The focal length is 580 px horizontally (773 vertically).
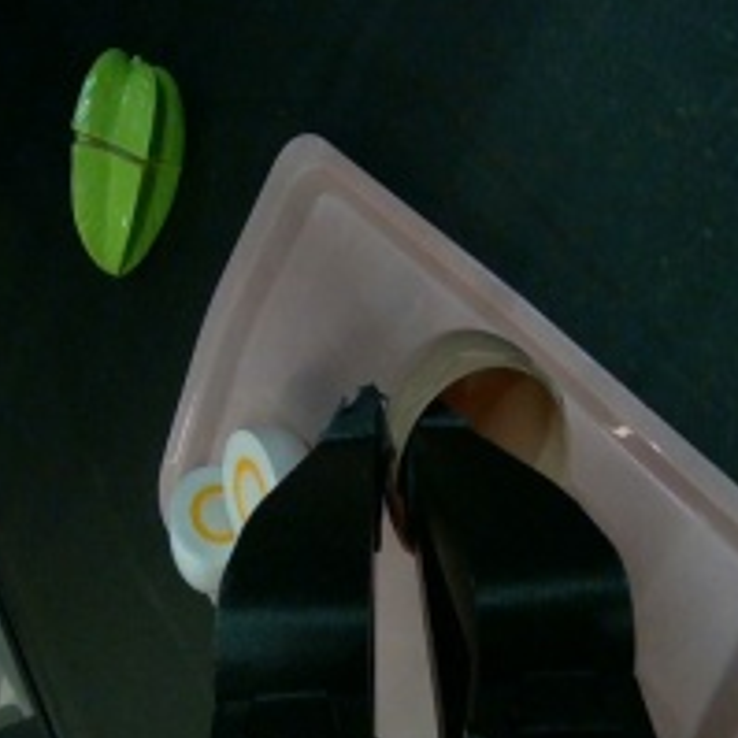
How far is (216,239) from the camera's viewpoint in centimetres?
27.5

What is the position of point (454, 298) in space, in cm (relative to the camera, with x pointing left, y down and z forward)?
(-3.1, -1.9, 21.0)

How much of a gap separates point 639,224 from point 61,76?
332mm

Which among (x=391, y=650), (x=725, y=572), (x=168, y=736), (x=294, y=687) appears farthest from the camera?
(x=168, y=736)

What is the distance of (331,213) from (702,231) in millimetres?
132

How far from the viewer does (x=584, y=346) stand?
7.61 inches

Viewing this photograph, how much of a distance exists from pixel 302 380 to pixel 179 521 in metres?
0.066

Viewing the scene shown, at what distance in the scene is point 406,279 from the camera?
220 millimetres

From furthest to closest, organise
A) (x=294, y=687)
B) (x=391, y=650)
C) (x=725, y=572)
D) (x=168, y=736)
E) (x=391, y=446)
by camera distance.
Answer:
(x=168, y=736), (x=391, y=650), (x=725, y=572), (x=391, y=446), (x=294, y=687)

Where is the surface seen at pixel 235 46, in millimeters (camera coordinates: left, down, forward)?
(64, -115, 272)

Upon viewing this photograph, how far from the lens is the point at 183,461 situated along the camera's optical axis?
0.875ft

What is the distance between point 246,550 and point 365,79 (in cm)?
19.0

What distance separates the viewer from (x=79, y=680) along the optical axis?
0.329 m

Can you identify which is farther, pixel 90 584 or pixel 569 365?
pixel 90 584

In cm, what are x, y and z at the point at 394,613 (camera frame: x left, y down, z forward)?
(-1.0, 7.2, 23.3)

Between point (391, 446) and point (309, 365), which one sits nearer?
point (391, 446)

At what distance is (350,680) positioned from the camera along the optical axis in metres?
0.071

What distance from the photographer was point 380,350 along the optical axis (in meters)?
0.227

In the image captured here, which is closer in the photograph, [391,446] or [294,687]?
[294,687]

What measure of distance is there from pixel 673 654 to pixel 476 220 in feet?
0.402

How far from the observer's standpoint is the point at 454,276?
0.209 m

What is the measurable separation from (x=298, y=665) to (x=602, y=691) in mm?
37

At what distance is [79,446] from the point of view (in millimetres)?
330
